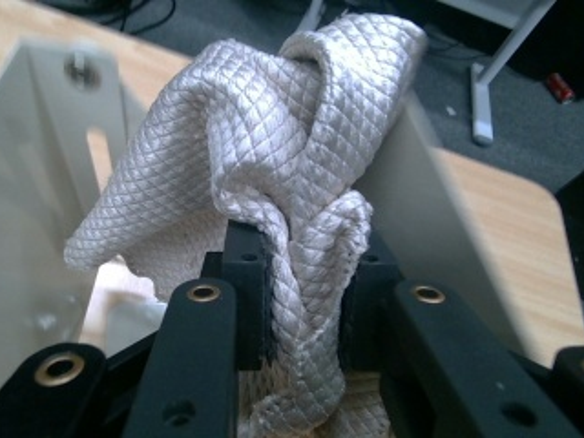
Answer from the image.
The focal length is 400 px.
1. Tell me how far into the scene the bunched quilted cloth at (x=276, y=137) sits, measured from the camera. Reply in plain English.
Looks like 85 mm.
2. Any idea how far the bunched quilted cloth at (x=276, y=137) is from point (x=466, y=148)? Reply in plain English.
1500 mm
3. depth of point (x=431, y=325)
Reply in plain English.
Roughly 65 mm.
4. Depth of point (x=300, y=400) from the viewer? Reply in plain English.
Approximately 87 mm.
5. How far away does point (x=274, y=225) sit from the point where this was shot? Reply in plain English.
The depth is 88 mm.
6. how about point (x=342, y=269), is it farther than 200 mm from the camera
No
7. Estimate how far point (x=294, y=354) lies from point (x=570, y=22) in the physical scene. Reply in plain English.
Roughly 2090 mm in a straight line.
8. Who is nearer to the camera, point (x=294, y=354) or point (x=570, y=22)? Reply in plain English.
Point (x=294, y=354) is closer to the camera.
